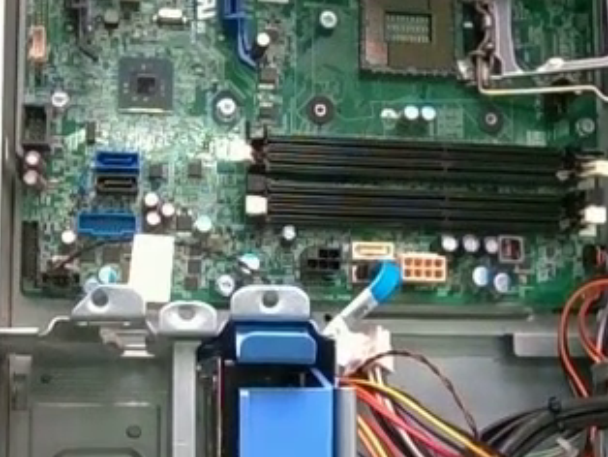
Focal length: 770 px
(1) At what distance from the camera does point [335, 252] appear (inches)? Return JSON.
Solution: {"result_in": 12.1}
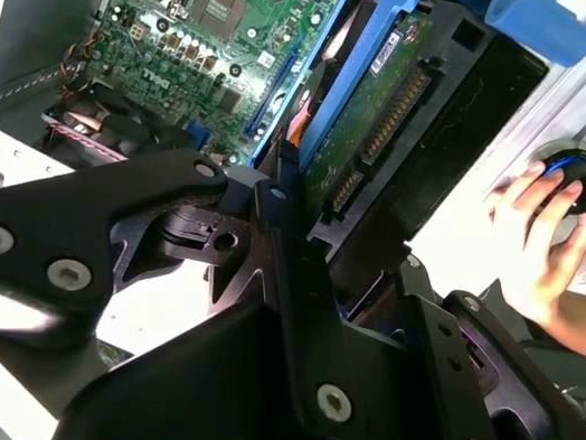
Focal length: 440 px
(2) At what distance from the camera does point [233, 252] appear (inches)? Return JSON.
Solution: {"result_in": 4.6}
